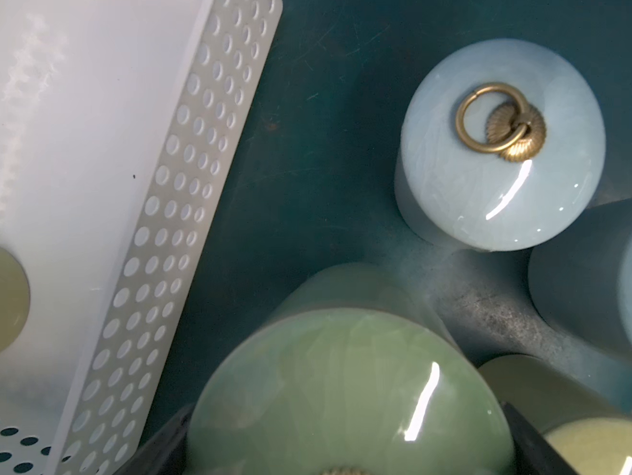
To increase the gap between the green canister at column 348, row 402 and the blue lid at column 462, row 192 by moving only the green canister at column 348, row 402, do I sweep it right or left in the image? left
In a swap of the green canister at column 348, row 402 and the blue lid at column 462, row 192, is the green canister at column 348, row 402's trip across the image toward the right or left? right
